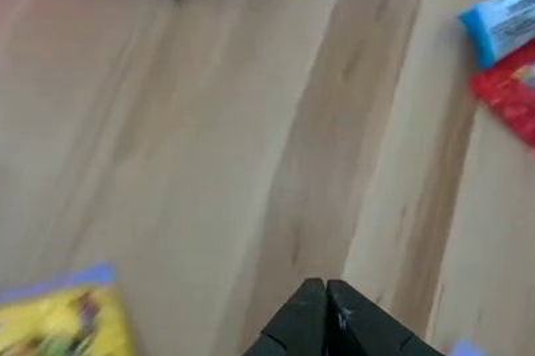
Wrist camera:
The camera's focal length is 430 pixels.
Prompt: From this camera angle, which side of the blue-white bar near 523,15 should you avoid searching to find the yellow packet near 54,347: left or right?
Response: Right

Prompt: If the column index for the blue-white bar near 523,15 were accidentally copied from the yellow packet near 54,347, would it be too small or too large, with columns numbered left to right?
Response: Too small

